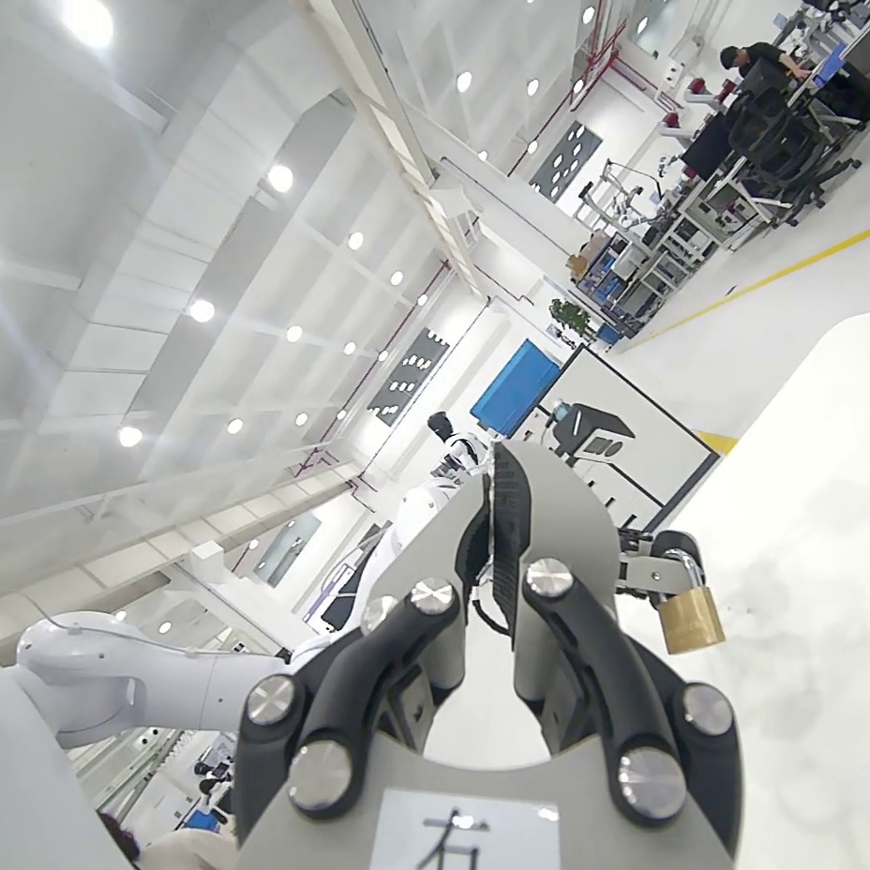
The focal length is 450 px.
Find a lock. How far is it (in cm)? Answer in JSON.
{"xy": [690, 617], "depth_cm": 27.6}
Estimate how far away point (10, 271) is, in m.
2.27
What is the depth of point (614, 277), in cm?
553.1
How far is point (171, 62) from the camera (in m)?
2.16
